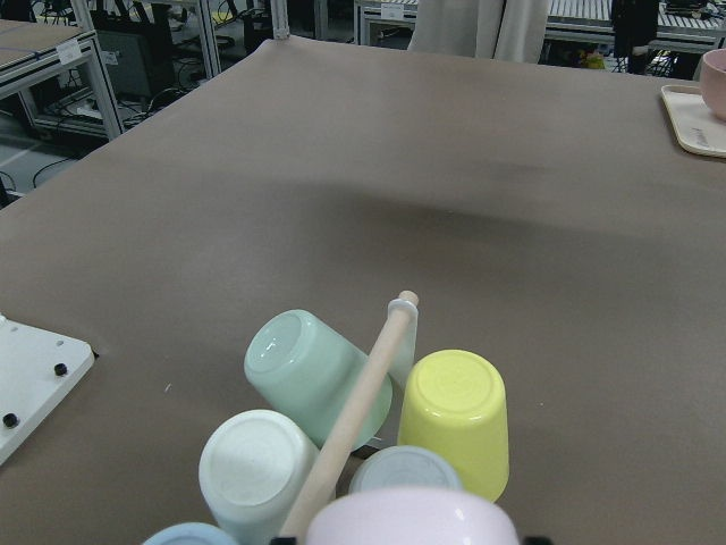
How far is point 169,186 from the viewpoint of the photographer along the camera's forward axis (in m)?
0.80

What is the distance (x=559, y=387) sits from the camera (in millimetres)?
504

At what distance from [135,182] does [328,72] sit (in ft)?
1.86

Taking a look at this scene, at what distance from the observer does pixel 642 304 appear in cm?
59.3

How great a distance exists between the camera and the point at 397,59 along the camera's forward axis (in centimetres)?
125.3

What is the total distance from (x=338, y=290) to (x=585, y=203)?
398 millimetres

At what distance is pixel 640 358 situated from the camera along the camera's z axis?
20.93 inches

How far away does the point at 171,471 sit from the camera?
0.44 m

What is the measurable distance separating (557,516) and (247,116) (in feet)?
2.79

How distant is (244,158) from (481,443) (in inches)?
27.22

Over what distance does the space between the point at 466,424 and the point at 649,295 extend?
0.42 metres

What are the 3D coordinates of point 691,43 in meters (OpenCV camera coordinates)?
(1.008, -0.700, 1.609)

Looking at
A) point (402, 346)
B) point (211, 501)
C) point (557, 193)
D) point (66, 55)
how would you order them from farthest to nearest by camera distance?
point (66, 55)
point (557, 193)
point (402, 346)
point (211, 501)

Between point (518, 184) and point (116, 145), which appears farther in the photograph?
point (116, 145)

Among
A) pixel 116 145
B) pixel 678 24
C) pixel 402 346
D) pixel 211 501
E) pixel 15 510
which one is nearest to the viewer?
pixel 211 501

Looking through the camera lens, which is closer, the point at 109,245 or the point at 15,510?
the point at 15,510

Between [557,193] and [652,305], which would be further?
[557,193]

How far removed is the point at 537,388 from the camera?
0.50 meters

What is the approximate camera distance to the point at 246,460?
0.27m

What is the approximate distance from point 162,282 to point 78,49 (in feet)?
4.14

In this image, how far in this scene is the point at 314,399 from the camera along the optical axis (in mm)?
323

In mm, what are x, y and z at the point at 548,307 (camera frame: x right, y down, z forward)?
(207, 41, 591)

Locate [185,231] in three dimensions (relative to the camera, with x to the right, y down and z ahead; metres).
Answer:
(-0.241, -0.053, 0.706)
